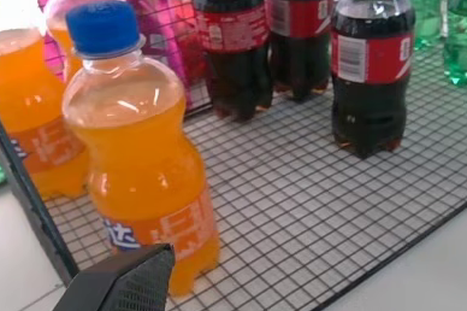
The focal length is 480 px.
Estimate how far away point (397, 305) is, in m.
0.268
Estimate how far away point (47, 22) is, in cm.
31.9
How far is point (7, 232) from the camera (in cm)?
34.4
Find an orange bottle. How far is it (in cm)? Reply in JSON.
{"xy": [140, 162], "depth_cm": 23.4}
